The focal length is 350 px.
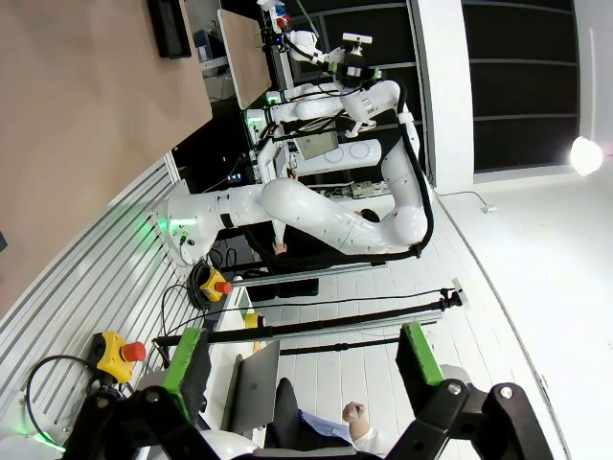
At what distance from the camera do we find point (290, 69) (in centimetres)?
428.8

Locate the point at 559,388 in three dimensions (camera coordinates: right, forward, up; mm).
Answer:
(2040, 2051, -1229)

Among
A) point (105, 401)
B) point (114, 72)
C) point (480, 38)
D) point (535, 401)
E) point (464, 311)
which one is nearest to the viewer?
point (105, 401)

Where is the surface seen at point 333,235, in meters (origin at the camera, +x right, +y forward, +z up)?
(0.072, 0.887, 0.000)

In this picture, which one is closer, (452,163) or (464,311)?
(464,311)

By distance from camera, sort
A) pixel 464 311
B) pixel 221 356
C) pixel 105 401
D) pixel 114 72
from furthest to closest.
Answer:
pixel 464 311 → pixel 221 356 → pixel 114 72 → pixel 105 401

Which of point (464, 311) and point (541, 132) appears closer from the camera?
point (464, 311)

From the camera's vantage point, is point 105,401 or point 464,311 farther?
point 464,311

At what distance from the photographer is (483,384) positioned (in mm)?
2329

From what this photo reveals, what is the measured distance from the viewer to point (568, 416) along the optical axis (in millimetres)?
1827

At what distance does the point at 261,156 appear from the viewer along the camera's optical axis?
2.055m

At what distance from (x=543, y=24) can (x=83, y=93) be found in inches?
237.57

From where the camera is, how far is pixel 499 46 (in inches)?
158.85

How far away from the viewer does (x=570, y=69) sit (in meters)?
4.049

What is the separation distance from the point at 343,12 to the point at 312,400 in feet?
14.904

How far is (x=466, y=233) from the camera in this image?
407.1 cm

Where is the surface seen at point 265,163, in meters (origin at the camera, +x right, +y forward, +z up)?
(-0.249, 2.131, 0.450)

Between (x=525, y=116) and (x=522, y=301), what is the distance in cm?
334.6

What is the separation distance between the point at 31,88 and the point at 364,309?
3283 millimetres

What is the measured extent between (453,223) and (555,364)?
233.3 centimetres

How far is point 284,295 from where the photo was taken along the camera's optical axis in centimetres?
315.6

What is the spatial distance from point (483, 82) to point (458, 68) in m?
0.631

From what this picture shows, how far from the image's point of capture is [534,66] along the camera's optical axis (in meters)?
4.125
